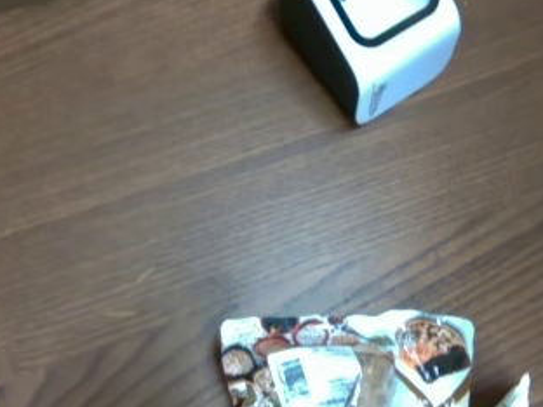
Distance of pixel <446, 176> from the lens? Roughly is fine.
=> 40 cm
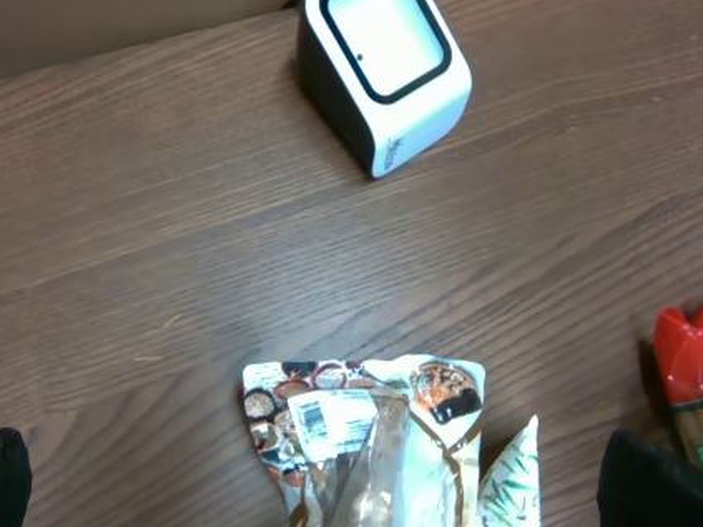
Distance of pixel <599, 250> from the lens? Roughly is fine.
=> 43 cm
